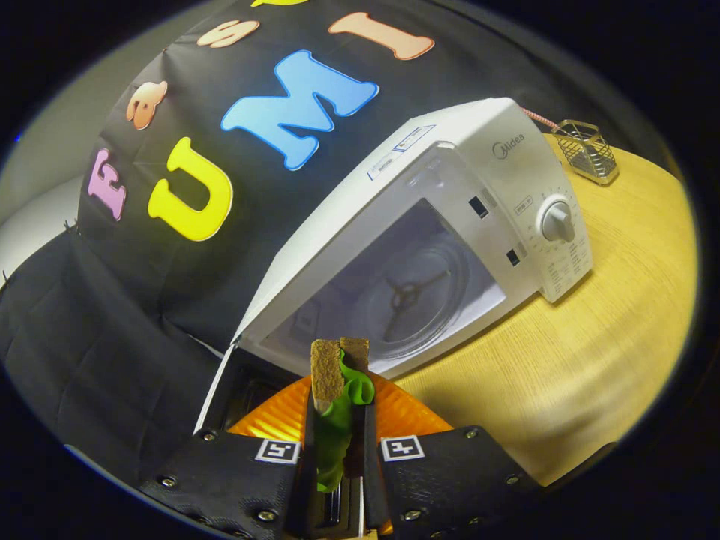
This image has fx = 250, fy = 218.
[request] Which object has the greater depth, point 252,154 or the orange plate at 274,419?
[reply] Point 252,154.
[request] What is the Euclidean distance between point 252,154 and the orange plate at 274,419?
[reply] 0.688 m.
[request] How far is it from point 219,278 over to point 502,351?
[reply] 0.835 m.
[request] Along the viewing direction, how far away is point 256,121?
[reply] 0.493 m.
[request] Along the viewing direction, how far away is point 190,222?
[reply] 0.643 m.
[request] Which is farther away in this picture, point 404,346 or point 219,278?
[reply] Point 219,278.
